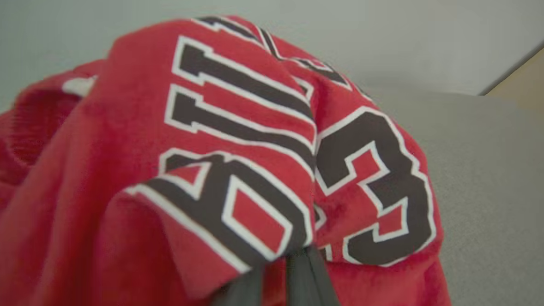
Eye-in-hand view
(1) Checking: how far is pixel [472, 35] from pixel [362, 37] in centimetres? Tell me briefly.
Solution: Estimated: 29.1 cm.
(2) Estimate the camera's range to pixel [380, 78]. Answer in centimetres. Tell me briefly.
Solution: Looks like 58.2 cm.
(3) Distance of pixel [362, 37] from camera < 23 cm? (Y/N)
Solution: N
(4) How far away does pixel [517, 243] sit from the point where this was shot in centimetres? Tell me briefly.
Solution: Roughly 16.4 cm.
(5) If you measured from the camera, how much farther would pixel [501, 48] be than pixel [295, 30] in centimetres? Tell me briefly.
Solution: Roughly 12.5 cm.
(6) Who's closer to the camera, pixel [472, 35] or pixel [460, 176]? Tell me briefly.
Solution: Going with pixel [460, 176].
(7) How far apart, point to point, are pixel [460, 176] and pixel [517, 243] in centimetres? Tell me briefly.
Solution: Best guess: 7.0 cm.
